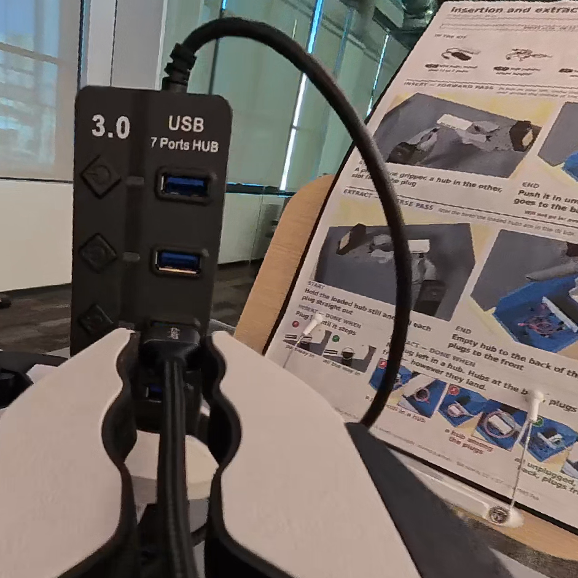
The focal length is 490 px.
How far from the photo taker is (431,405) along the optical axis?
42.0 centimetres

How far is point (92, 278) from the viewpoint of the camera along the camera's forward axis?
148mm

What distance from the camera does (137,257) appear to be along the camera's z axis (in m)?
0.148

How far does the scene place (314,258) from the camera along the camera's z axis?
0.491 metres

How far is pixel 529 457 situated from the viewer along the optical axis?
1.275ft

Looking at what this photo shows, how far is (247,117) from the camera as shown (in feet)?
16.553

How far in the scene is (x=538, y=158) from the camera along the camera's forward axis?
45.9 centimetres

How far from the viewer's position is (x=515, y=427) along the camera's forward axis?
0.399m
